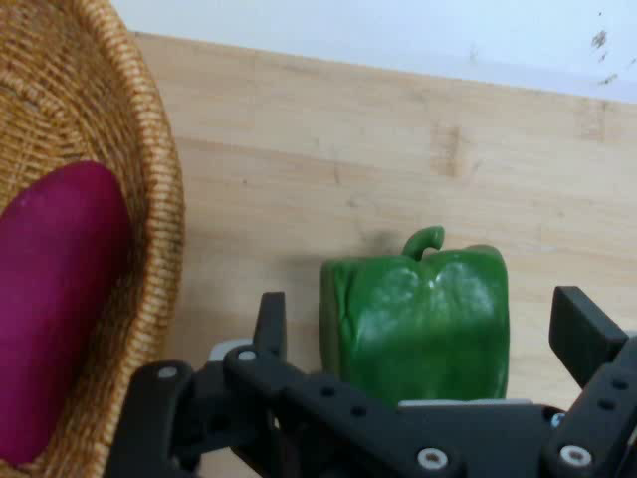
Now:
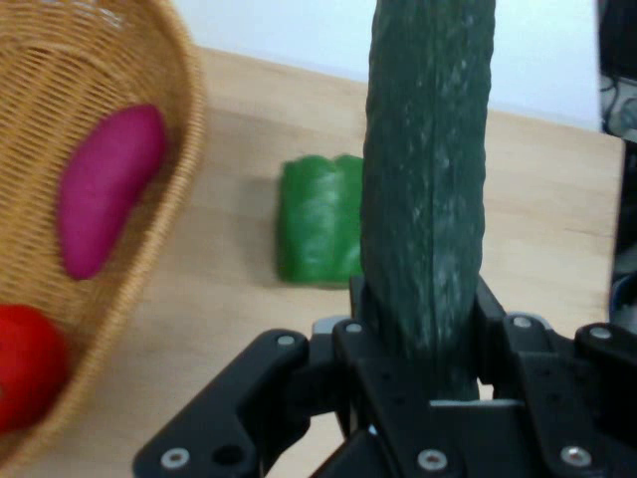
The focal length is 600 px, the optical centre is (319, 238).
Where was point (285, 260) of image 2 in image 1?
hidden
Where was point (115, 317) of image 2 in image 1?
out of view
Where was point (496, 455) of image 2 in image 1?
on the gripper
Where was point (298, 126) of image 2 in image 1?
[344, 162]
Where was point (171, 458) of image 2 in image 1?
on the gripper
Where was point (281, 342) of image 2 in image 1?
on the gripper
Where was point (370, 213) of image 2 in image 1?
moved
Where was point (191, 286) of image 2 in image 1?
hidden
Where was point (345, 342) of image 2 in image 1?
on the gripper
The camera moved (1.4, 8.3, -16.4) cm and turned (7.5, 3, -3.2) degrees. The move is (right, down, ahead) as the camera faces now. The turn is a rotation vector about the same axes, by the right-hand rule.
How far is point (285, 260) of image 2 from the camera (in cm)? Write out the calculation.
Match in image 1: hidden, so can't triangulate
Depth by eye ≈ 35.5 cm
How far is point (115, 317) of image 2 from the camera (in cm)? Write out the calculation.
Match in image 1: out of view, so can't triangulate
Depth by eye ≈ 31.7 cm
